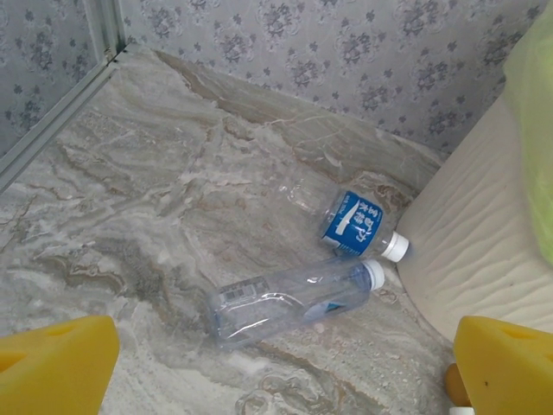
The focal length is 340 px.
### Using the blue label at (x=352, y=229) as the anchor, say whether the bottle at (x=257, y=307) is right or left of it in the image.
left

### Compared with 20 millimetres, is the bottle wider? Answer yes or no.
yes

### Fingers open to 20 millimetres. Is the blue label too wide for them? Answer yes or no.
yes

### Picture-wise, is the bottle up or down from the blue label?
down

